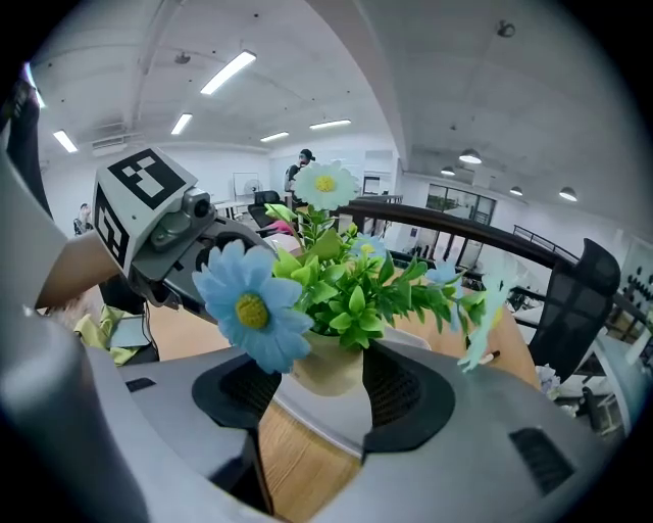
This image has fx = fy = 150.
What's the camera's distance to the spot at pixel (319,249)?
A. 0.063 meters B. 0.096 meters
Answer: B. 0.096 meters
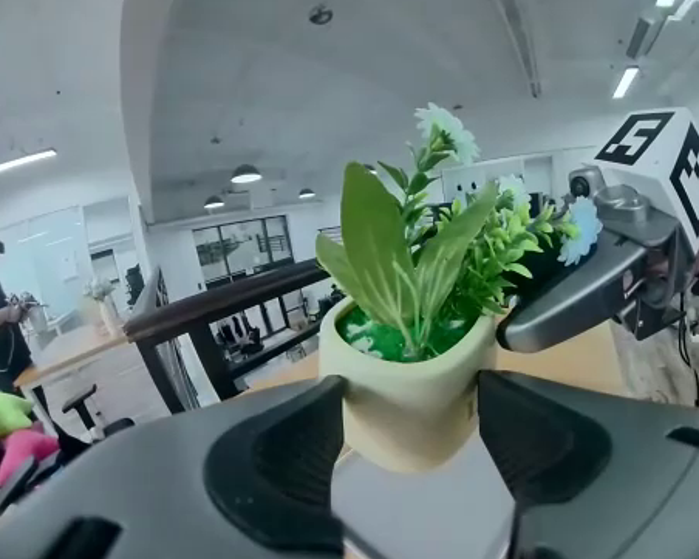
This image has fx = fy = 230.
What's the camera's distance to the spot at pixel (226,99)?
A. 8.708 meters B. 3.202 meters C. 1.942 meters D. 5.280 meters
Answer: B. 3.202 meters
